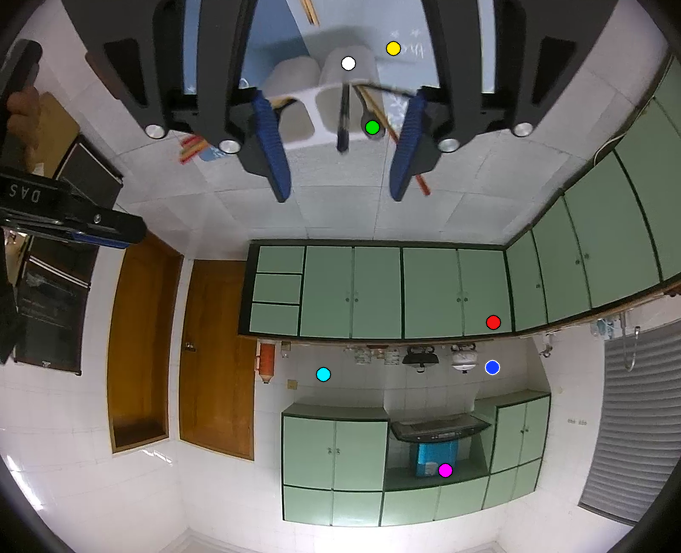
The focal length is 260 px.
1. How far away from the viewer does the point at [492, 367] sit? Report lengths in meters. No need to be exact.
~2.1 m
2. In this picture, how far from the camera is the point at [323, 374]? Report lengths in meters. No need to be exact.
~2.2 m
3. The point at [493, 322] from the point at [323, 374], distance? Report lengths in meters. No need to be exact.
~1.5 m
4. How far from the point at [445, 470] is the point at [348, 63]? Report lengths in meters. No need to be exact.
~2.5 m
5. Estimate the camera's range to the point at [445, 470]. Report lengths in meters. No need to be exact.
~1.6 m
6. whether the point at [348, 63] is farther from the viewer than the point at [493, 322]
no
